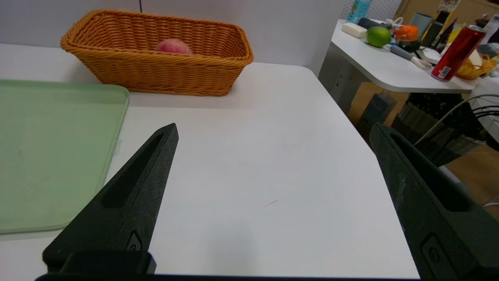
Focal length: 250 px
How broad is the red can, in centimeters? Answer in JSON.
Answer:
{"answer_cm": 5.8}
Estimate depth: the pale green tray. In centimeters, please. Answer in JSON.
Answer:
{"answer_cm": 32.1}
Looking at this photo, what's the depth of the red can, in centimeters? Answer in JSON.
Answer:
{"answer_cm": 70.2}
